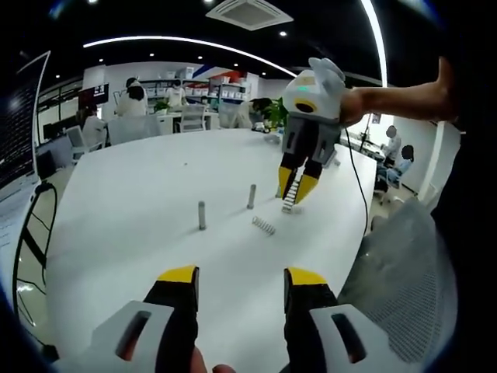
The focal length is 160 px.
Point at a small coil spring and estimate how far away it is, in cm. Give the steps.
Location: (258, 221)
Opposite edges: (253, 218), (274, 232)
Span in pixels = √((274 − 253)² + (232 − 218)²) = 25 px
Real span ≈ 5.4 cm
Depth = focal length × real span / span in pixels = 160 × 5.4 / 25 = 34.6 cm
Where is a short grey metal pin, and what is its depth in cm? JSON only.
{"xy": [252, 186], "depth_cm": 35.7}
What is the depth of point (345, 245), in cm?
29.9
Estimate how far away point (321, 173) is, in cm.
66.4
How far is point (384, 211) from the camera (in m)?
2.07
